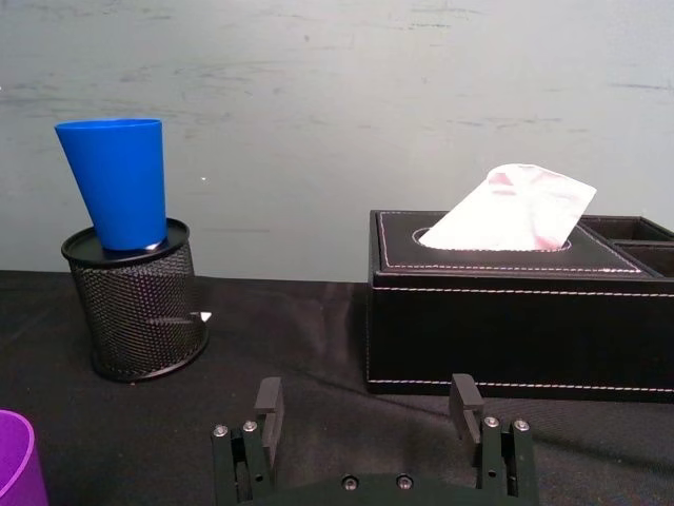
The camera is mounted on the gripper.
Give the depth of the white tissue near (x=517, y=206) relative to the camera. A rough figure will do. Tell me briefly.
Looks like 29 cm.
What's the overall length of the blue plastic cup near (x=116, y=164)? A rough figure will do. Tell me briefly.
About 9 cm, I think.
